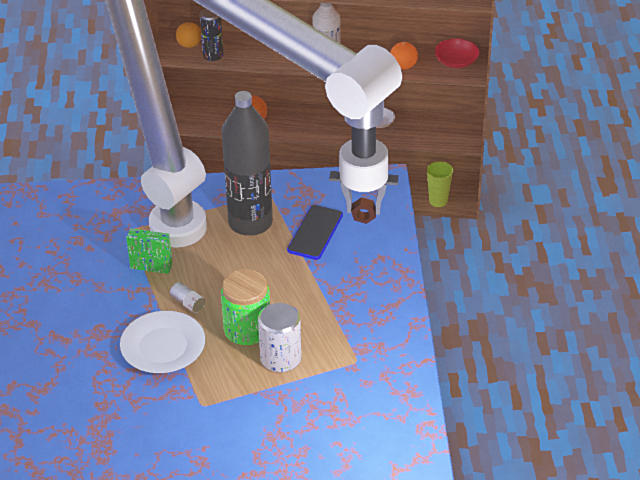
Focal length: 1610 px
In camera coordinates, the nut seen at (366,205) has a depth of 8.9 ft.
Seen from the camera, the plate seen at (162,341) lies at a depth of 9.6 ft.
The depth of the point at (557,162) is 14.6 ft.
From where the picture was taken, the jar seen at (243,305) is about 9.4 ft away.
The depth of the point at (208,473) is 8.9 ft.
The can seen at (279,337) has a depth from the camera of 9.2 ft.
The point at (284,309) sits 9.3 ft from the camera.
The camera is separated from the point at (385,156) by 8.7 ft.
